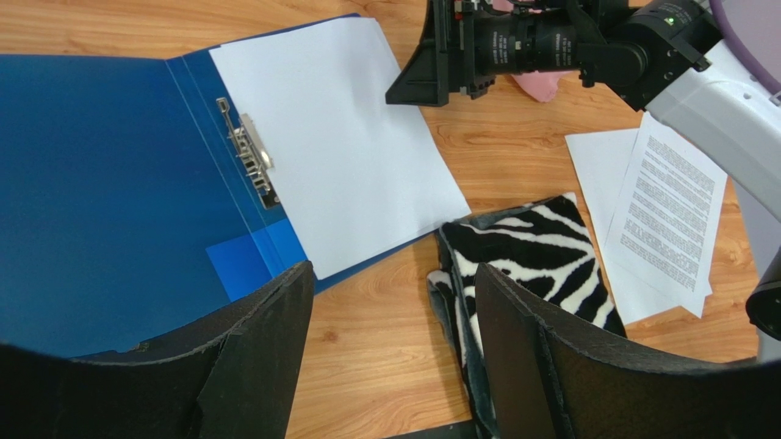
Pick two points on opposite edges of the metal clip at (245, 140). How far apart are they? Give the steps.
Actual size ≈ 14.0 cm
Opposite edges: (224, 97), (277, 204)
Apparent size = √((277 - 224)² + (204 - 97)²) = 119 px
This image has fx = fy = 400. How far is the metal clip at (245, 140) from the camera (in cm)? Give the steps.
Depth = focal length · actual size / apparent size = 400 · 14.0 / 119 = 47.1 cm
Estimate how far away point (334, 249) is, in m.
0.460
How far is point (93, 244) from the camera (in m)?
0.386
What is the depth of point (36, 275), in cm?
36.6
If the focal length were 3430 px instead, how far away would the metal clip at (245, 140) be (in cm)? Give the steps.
Depth = focal length · actual size / apparent size = 3430 · 14.0 / 119 = 403.5 cm
